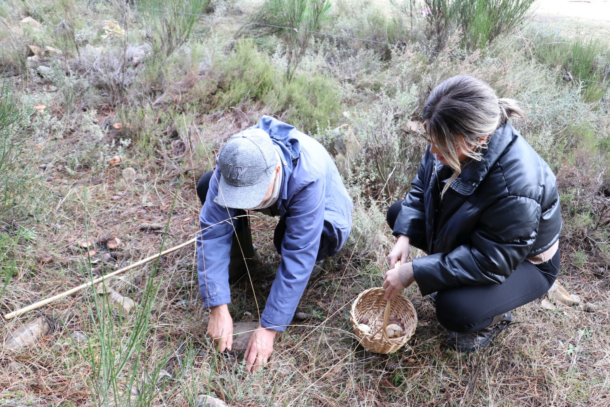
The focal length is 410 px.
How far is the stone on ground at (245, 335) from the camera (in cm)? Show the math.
Edge pixels: (244, 321), (244, 350)
Real size ≈ 13.9 cm
Size in the image = 350 − 321 = 29 px
Distance from the camera = focal length × real size / size in the image = 410 × 13.9 / 29 = 196.5 cm
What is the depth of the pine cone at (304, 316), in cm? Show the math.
Edge pixels: (294, 314), (311, 318)
Real size ≈ 9.4 cm
Size in the image = √((311 − 294)² + (318 − 314)²) = 17 px
Distance from the camera = focal length × real size / size in the image = 410 × 9.4 / 17 = 226.7 cm
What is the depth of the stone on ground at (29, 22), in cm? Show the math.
Edge pixels: (21, 20), (42, 26)
Real size ≈ 24.9 cm
Size in the image = √((42 − 21)² + (26 − 20)²) = 22 px
Distance from the camera = focal length × real size / size in the image = 410 × 24.9 / 22 = 464.0 cm
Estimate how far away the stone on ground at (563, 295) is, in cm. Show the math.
Edge pixels: (552, 285), (578, 304)
Real size ≈ 19.1 cm
Size in the image = √((578 − 552)² + (304 − 285)²) = 32 px
Distance from the camera = focal length × real size / size in the image = 410 × 19.1 / 32 = 244.7 cm
